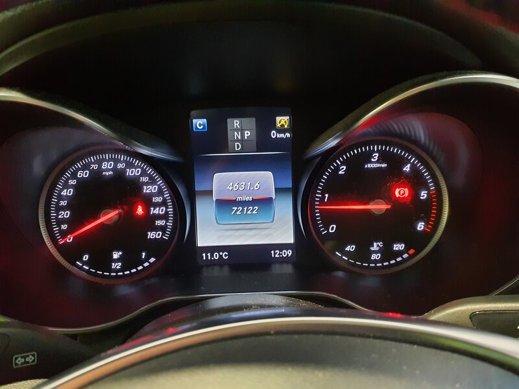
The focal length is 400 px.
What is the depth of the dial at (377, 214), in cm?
30.8
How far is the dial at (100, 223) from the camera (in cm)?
30.7
